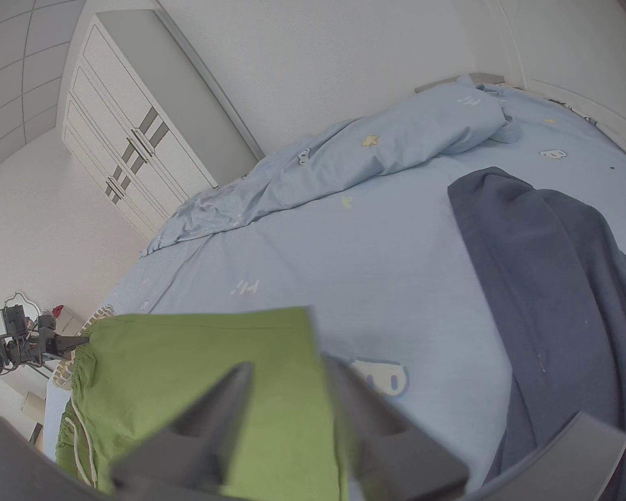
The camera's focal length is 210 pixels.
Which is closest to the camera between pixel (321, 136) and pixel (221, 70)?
Pixel (321, 136)
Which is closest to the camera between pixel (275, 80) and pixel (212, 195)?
Pixel (212, 195)
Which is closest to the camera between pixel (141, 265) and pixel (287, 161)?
Pixel (287, 161)
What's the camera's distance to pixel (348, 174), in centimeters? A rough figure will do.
40 centimeters
